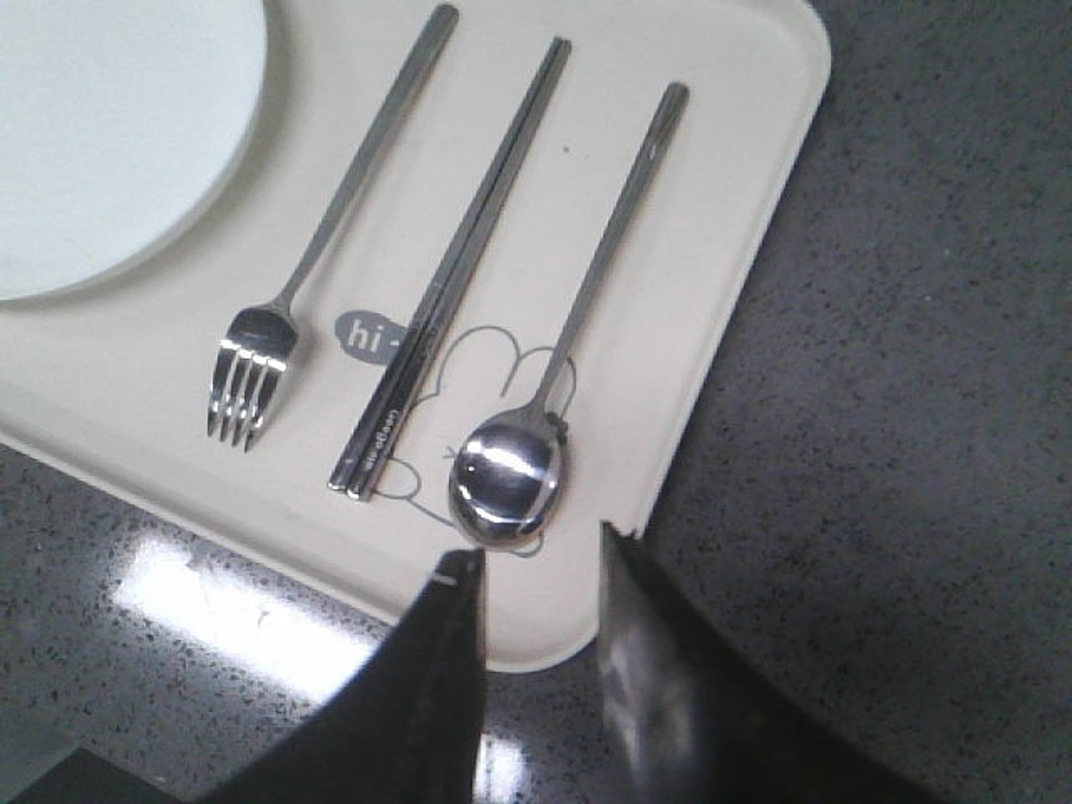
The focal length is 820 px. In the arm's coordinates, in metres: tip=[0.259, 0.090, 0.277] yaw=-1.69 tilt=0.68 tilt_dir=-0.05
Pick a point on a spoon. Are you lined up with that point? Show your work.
Spoon: pixel (508, 473)
Spot straight below the gripper: (580, 632)
Offset right in the picture ≈ -0.021 m
Offset up in the picture ≈ 0.051 m
Picture right, in the arm's axes = (cos(yaw), sin(yaw)) = (cos(-1.69), sin(-1.69)) = (-0.119, -0.993)
Picture up, in the arm's axes = (-sin(yaw), cos(yaw)) = (0.993, -0.119)
Move = offset right × picture right + offset up × picture up = -0.021 × (-0.119, -0.993) + 0.051 × (0.993, -0.119) = (0.053, 0.015) m
Target = tip + move = (0.259, 0.090) + (0.053, 0.015) = (0.312, 0.105) m
Distance to move = √(0.053² + 0.015²) = 0.055 m
Lined up (within 0.02 m)? 0.055 ≥ 0.02, so no
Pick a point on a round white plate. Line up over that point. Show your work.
Round white plate: pixel (128, 96)
Spot straight below the gripper: (580, 632)
Offset right in the picture ≈ -0.168 m
Offset up in the picture ≈ 0.205 m
Picture right, in the arm's axes = (cos(yaw), sin(yaw)) = (cos(-1.69), sin(-1.69)) = (-0.119, -0.993)
Picture up, in the arm's axes = (-sin(yaw), cos(yaw)) = (0.993, -0.119)
Move = offset right × picture right + offset up × picture up = -0.168 × (-0.119, -0.993) + 0.205 × (0.993, -0.119) = (0.224, 0.142) m
Target = tip + move = (0.259, 0.090) + (0.224, 0.142) = (0.483, 0.232) m
Distance to move = √(0.224² + 0.142²) = 0.265 m
Lined up before moving (within 0.02 m)? 0.265 ≥ 0.02, so no
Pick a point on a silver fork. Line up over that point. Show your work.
Silver fork: pixel (258, 342)
Spot straight below the gripper: (580, 632)
Offset right in the picture ≈ -0.105 m
Offset up in the picture ≈ 0.097 m
Picture right, in the arm's axes = (cos(yaw), sin(yaw)) = (cos(-1.69), sin(-1.69)) = (-0.119, -0.993)
Picture up, in the arm's axes = (-sin(yaw), cos(yaw)) = (0.993, -0.119)
Move = offset right × picture right + offset up × picture up = -0.105 × (-0.119, -0.993) + 0.097 × (0.993, -0.119) = (0.109, 0.093) m
Target = tip + move = (0.259, 0.090) + (0.109, 0.093) = (0.368, 0.183) m
Distance to move = √(0.109² + 0.093²) = 0.143 m
Lined up before moving (within 0.02 m)? 0.143 ≥ 0.02, so no
